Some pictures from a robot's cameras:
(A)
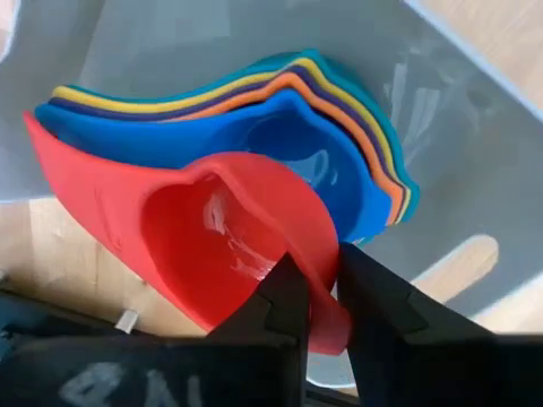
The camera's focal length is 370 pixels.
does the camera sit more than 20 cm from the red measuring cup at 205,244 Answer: no
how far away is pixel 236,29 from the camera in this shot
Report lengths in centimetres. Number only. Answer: 16.6
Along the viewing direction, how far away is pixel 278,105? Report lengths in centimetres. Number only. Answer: 11.4
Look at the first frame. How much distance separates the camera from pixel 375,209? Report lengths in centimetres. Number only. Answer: 12.7
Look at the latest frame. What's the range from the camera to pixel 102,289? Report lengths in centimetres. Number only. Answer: 27.3
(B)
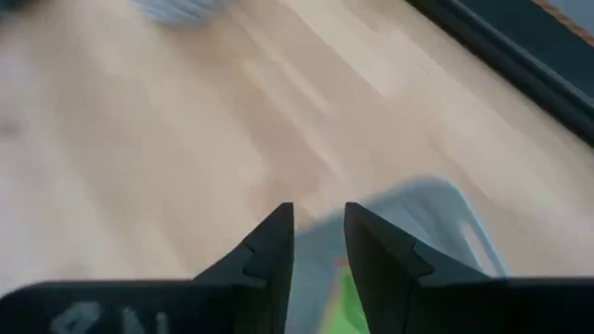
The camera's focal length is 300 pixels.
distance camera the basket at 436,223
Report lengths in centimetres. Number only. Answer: 27.9
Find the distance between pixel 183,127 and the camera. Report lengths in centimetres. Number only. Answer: 35.5
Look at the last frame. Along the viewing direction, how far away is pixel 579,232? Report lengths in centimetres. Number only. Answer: 25.8
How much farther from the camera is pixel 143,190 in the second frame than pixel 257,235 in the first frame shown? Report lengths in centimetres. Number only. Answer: 22.5
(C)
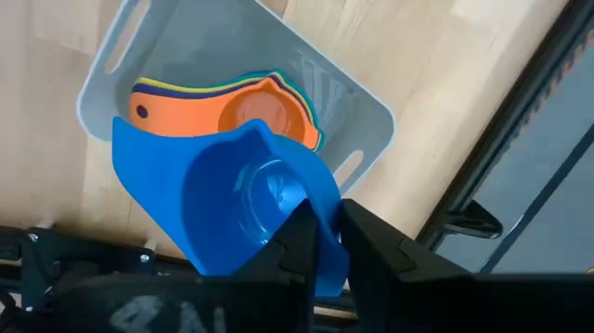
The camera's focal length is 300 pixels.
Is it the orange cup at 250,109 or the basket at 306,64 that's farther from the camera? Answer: basket
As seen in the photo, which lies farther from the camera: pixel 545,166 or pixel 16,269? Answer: pixel 545,166
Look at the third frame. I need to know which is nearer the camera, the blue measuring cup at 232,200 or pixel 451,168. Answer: blue measuring cup at 232,200
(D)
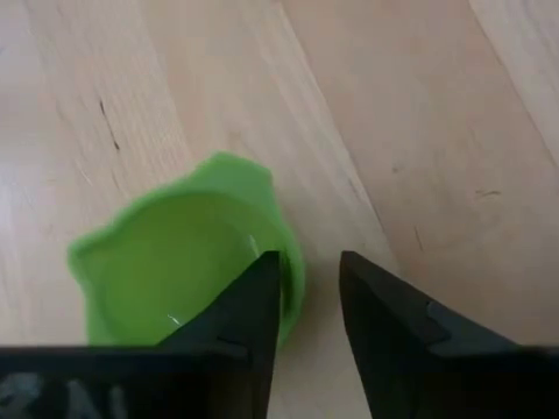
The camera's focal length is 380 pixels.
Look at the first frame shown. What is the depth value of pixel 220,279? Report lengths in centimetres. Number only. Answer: 12.7
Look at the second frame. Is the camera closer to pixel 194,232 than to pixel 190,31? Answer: yes
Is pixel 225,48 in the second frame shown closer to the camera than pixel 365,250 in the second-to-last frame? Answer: no
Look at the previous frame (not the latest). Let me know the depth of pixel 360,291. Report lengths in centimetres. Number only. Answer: 8.0
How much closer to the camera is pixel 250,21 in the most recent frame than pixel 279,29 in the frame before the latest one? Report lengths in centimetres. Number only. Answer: 13.2
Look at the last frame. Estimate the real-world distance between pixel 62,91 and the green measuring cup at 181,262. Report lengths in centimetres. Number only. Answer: 9.0
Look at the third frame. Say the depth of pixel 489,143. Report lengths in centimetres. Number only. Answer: 31.5
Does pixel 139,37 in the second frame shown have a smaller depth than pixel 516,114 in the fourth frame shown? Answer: no
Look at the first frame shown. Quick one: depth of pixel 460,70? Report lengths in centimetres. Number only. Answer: 16.1
